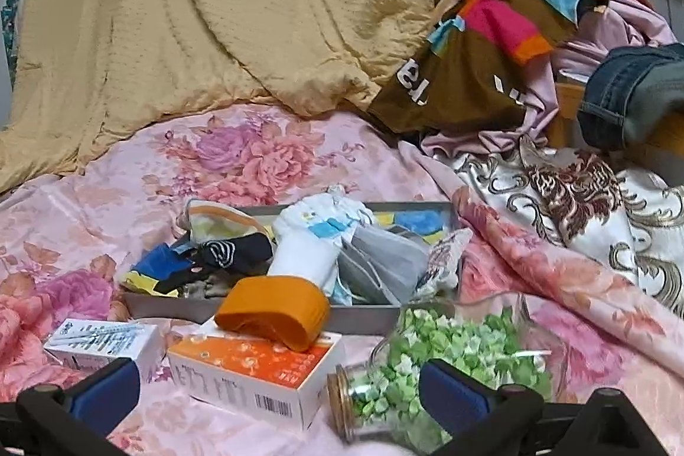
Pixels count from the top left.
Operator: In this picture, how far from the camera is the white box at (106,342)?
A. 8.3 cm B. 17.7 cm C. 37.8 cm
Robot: C
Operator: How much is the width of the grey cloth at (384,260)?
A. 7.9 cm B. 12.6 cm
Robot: A
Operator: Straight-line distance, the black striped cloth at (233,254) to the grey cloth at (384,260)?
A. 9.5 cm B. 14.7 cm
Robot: B
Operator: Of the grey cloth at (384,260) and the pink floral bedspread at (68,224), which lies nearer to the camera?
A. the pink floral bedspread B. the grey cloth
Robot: B
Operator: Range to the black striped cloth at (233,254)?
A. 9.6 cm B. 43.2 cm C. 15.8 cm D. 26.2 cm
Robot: B
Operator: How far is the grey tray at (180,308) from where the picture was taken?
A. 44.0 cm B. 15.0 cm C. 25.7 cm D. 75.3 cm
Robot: A
